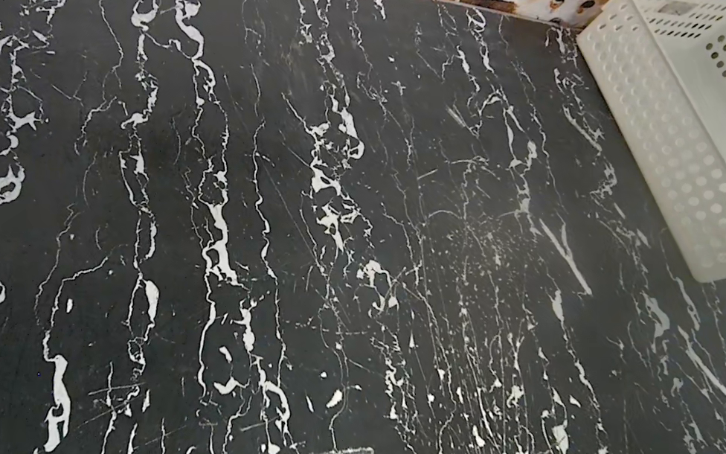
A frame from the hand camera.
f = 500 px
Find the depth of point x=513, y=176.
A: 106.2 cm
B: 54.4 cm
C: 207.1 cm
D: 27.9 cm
B

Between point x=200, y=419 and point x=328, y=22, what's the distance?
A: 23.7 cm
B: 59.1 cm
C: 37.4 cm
C

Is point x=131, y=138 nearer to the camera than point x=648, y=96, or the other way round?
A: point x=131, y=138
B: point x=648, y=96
A

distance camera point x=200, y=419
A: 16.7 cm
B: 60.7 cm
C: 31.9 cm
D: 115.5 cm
C

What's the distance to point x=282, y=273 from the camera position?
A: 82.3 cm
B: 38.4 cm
B

